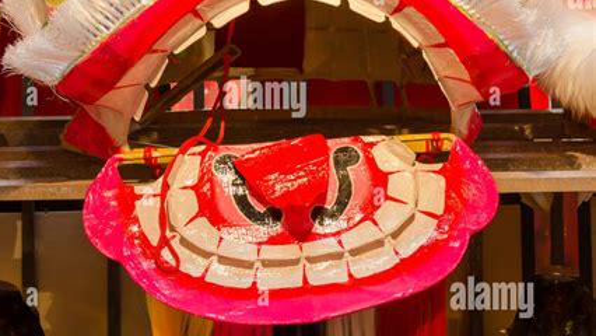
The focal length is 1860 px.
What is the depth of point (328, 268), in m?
1.84
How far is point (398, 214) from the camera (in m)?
1.87
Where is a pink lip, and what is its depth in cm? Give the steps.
Pixel: (301, 300)
Edges: (105, 255), (488, 221)
Size in pixels = √((488 − 105)² + (255 − 221)²) = 385 px
Actual size ≈ 38.1 cm
Depth = focal length × actual size ÷ size in pixels = 1860 × 38.1 ÷ 385 = 184.1 cm
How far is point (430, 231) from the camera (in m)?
1.86
